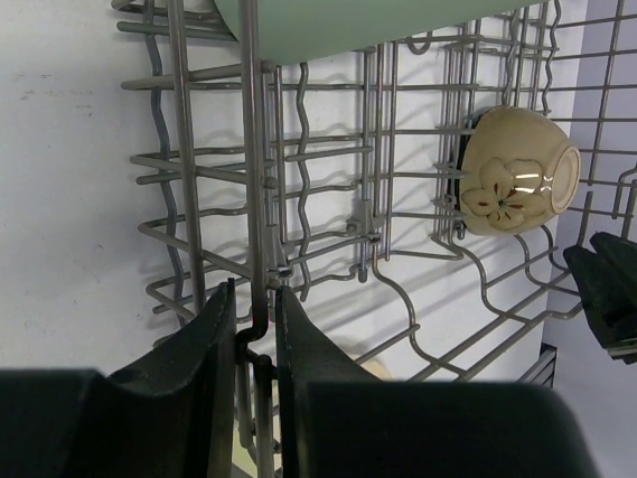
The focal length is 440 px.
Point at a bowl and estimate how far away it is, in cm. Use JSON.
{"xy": [518, 159], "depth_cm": 33.5}
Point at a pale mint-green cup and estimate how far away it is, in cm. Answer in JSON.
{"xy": [317, 12], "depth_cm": 15.7}
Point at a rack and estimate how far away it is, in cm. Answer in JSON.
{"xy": [384, 153], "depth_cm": 30.1}
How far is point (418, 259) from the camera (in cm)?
36.1
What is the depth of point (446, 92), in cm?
33.3
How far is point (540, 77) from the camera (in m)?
0.425
